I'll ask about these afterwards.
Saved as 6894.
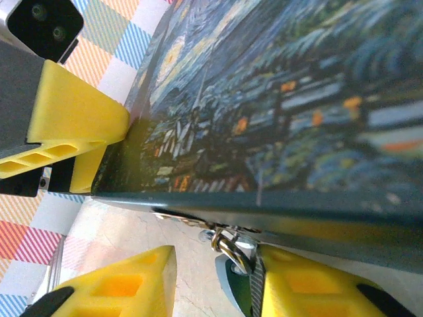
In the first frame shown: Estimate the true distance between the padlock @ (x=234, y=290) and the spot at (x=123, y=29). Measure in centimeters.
63.0 cm

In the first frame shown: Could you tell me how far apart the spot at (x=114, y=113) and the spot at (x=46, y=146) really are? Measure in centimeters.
3.0 cm

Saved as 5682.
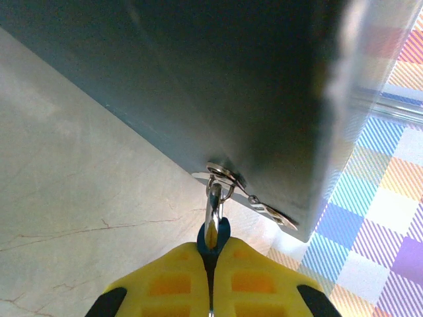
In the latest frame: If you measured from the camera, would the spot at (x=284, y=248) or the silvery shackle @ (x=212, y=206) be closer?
The silvery shackle @ (x=212, y=206)

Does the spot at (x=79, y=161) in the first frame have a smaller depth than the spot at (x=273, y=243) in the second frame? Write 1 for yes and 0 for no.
1

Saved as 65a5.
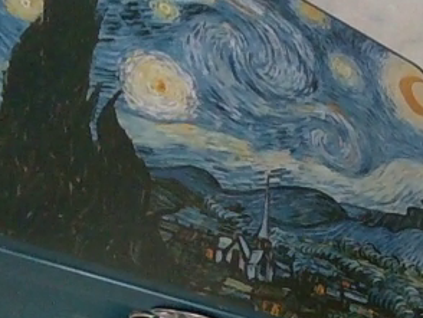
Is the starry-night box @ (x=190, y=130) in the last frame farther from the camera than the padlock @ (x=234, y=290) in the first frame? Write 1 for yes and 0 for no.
1

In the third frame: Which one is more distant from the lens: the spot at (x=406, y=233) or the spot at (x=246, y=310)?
The spot at (x=406, y=233)

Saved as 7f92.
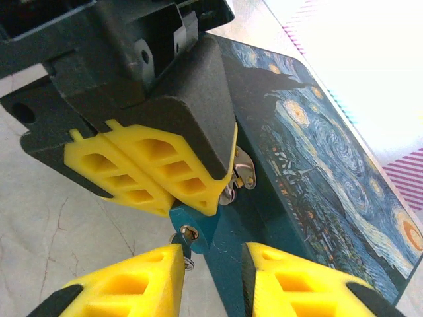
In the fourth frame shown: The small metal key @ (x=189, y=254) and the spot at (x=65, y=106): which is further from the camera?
The small metal key @ (x=189, y=254)

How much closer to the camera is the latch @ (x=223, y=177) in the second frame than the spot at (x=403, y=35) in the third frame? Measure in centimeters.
28.0 cm

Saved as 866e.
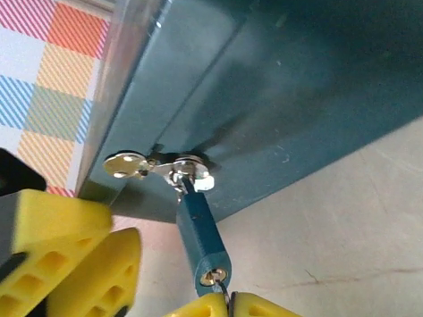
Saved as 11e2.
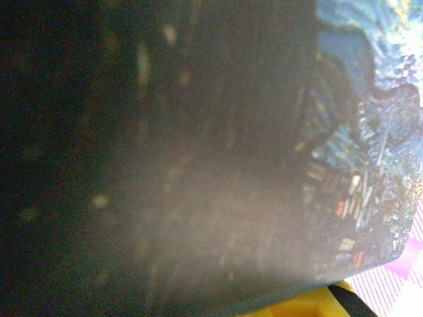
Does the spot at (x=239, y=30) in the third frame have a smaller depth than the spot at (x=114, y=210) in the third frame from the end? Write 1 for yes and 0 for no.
0

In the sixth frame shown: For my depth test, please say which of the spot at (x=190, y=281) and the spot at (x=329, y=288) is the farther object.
The spot at (x=329, y=288)

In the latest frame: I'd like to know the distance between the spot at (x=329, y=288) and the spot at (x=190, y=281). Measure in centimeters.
4.2 cm

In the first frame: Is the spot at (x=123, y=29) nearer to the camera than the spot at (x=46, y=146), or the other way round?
The spot at (x=46, y=146)

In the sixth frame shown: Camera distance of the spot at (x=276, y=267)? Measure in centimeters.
4.5 cm

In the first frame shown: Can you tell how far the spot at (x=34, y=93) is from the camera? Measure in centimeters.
10.0 cm

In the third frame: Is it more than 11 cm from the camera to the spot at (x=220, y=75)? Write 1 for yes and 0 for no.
1

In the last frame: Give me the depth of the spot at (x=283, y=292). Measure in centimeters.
4.8 cm

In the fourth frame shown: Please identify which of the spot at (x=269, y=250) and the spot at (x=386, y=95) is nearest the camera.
The spot at (x=269, y=250)

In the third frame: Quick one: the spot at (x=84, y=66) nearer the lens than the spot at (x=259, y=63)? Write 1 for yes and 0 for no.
1

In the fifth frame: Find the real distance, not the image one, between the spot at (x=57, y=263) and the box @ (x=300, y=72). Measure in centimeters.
12.0 cm

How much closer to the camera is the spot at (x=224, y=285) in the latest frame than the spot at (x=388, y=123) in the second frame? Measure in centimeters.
65.1 cm

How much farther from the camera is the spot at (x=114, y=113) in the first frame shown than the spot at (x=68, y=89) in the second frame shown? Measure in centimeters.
3.9 cm

